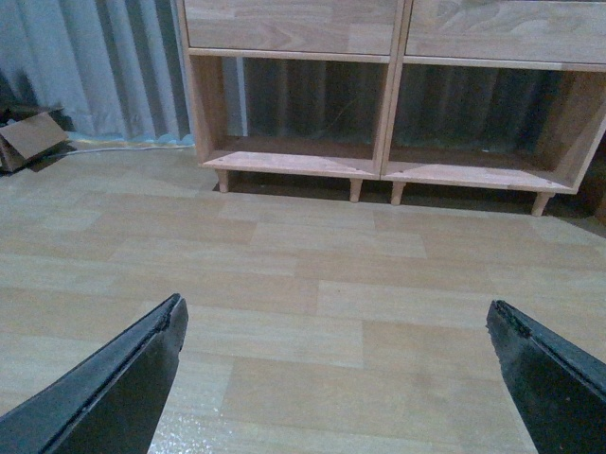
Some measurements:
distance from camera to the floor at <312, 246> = 1029 millimetres
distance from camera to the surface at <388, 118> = 1133 millimetres
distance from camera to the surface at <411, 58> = 1033 millimetres
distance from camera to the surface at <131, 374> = 74 millimetres
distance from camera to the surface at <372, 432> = 606 millimetres
